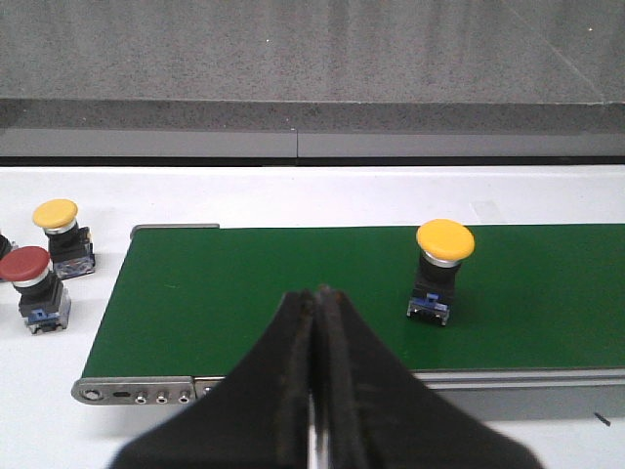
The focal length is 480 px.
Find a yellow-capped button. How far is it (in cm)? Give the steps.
Pixel: (447, 239)
Edges: (417, 239), (474, 239)
Size in pixels = 474 − 417 = 57 px
Physical size ≈ 3.9 cm
Distance from the camera = focal length × physical size ÷ size in pixels = 480 × 3.9 ÷ 57 = 32.8 cm
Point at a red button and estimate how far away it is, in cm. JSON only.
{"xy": [22, 264], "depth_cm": 38.9}
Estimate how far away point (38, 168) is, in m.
0.615
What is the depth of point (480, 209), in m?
0.577
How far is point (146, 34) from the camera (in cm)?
71.4
